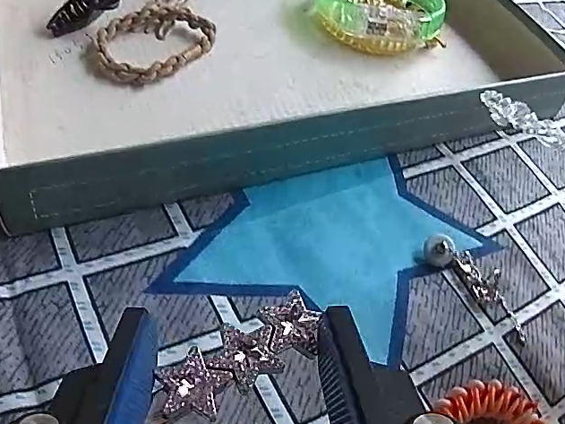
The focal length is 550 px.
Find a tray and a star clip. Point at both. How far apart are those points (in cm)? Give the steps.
Tray: at (64, 135), depth ≈ 21.8 cm
Star clip: at (243, 353), depth ≈ 16.6 cm
Difference across the image ≈ 10.2 cm
Depth difference = 21.8 - 16.6 = 5.2 cm
Distance = √(difference across the image² + depth difference²) = √(10.2² + 5.2²) = 11.4 cm
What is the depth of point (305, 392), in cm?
16.3
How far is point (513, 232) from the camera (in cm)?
21.7
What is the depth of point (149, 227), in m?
0.198
